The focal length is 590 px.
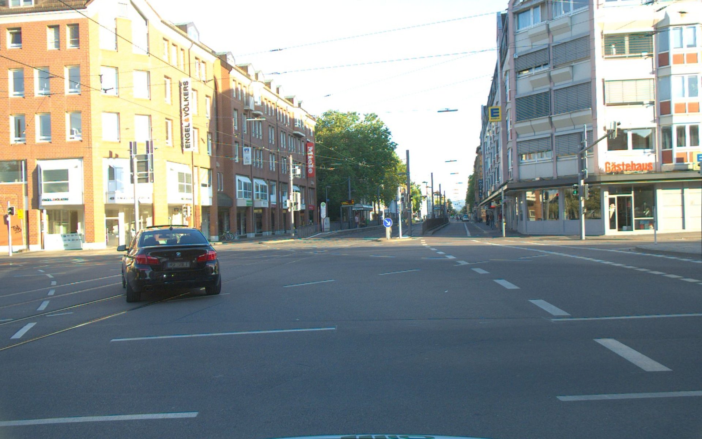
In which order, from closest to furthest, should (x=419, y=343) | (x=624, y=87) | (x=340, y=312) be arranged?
(x=419, y=343) → (x=340, y=312) → (x=624, y=87)

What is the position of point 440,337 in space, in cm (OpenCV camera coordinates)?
(108, 150, 766)

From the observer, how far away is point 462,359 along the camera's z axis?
6540 millimetres

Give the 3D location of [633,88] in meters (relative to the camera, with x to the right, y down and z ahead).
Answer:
(18.01, -7.90, 38.50)

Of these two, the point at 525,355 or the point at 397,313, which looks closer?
the point at 525,355

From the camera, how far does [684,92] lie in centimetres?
3787

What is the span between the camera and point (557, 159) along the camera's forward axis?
41102 millimetres

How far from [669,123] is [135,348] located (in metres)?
38.9

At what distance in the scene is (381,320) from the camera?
358 inches

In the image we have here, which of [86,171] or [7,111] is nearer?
[7,111]

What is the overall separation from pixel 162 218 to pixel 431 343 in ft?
139

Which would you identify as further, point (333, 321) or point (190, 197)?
point (190, 197)

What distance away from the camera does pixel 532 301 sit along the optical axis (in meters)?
10.1

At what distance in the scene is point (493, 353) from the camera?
6826mm

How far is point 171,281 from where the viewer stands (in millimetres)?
11004

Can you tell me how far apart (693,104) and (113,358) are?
40.3 meters

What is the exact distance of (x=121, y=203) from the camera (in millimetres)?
44050

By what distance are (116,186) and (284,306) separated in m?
37.1

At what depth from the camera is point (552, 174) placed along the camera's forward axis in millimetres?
41419

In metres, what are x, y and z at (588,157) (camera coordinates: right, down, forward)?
(15.55, -3.76, 39.53)

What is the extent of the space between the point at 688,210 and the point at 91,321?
38491mm

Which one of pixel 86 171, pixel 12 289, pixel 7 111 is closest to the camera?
pixel 12 289

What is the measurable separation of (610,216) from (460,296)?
31.3m
